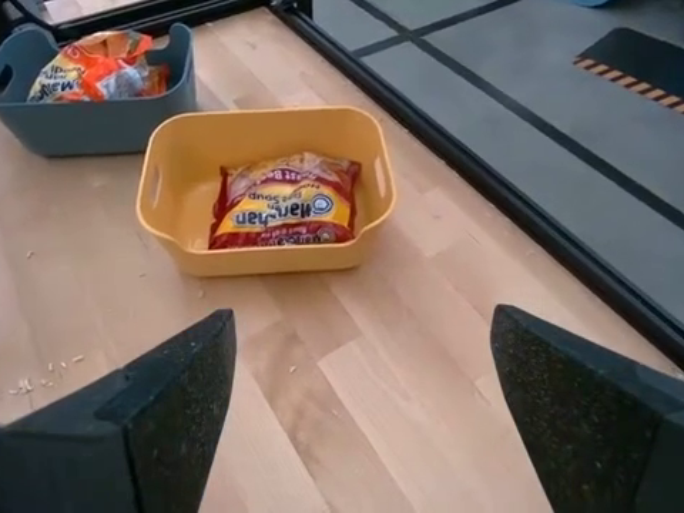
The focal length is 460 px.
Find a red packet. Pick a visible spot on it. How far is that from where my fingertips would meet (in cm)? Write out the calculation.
Where the fingertips would meet: pixel (360, 335), depth ≈ 10.9 cm
Red packet: pixel (285, 200), depth ≈ 40.1 cm
Ahead = object depth − fingertip depth = 40.1 − 10.9 = 29.2 cm
Right of the fingertips ≈ -3.7 cm
Down from the fingertips ≈ -6.8 cm
Straight-line distance = √(ahead² + right² + down²) = √(29.2² + (-3.7)² + (-6.8)²) = 30.2 cm
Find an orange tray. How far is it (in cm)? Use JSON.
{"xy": [268, 250], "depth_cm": 36.9}
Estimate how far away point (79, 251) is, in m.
0.434
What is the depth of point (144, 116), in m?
0.461
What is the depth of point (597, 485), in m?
0.070
